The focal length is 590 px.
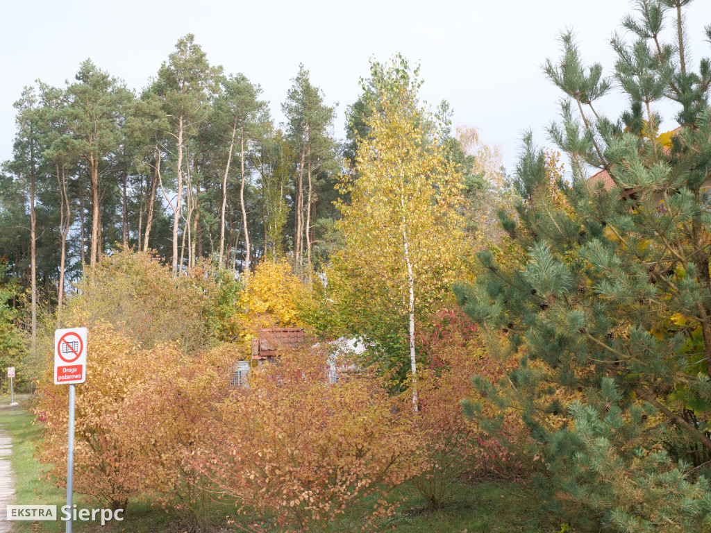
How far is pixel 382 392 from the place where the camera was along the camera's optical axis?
711cm

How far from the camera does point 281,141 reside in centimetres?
3747

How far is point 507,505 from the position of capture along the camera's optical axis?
872cm

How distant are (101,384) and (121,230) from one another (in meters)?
35.4

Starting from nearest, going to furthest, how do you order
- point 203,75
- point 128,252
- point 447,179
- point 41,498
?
point 41,498 → point 447,179 → point 128,252 → point 203,75

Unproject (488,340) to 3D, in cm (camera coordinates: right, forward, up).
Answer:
(119, 524, -66)

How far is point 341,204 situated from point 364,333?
343cm

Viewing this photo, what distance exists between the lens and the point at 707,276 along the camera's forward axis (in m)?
4.88

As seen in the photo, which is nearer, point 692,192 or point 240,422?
point 692,192

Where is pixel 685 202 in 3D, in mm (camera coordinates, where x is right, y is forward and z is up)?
(2445, 4336, 470)

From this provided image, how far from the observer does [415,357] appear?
12.7 m

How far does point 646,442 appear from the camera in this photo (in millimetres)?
4656

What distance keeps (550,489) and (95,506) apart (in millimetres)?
8106

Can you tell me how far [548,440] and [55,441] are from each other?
25.0 ft

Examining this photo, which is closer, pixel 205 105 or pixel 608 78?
pixel 608 78

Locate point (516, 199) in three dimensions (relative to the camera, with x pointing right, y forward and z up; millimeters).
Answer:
(1626, 5922, 678)

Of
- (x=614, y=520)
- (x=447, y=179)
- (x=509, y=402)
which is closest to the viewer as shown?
(x=614, y=520)

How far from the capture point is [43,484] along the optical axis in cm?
1295

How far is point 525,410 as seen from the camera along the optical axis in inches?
205

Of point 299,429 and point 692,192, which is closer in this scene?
point 692,192

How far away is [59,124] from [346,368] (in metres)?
33.4

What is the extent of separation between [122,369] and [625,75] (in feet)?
26.8

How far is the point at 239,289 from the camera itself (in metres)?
27.9
